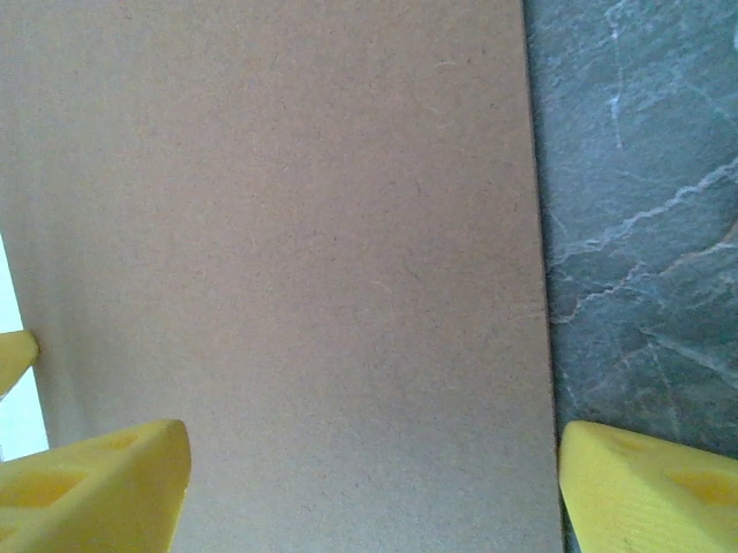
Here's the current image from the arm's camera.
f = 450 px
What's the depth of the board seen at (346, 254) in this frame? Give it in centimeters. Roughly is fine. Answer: 12
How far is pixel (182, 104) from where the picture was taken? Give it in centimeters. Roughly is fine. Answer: 15
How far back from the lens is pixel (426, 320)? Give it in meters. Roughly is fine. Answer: 0.11
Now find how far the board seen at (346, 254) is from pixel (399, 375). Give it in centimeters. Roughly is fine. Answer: 3
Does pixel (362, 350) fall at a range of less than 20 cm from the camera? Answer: Yes.
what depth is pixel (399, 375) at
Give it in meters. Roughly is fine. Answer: 0.12
